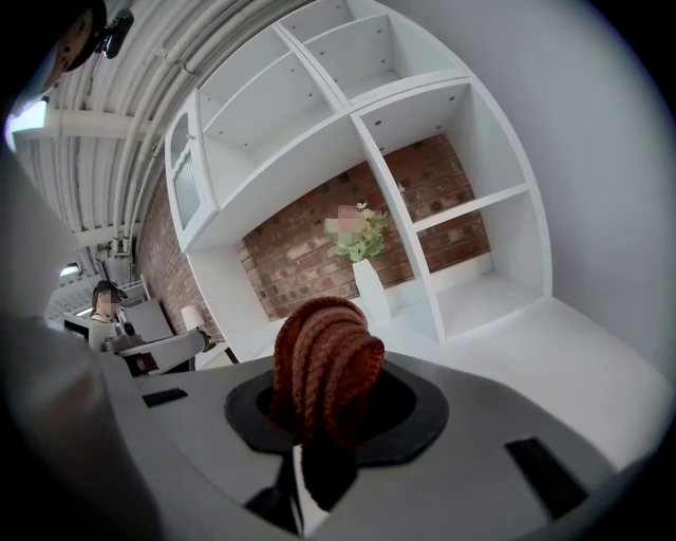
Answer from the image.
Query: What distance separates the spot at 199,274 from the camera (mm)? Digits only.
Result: 502
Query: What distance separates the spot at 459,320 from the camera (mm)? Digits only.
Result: 317
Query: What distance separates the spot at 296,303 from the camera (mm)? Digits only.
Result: 760
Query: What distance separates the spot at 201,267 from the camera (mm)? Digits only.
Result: 517
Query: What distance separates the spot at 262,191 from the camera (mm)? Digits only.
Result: 402
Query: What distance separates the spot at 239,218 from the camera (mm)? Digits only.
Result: 485
